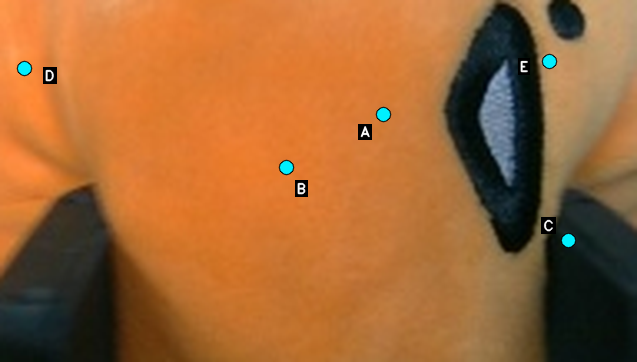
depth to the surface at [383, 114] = 80mm
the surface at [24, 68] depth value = 90mm
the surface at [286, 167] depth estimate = 80mm
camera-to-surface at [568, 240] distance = 85mm
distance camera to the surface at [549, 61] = 86mm
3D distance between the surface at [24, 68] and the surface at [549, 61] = 64mm
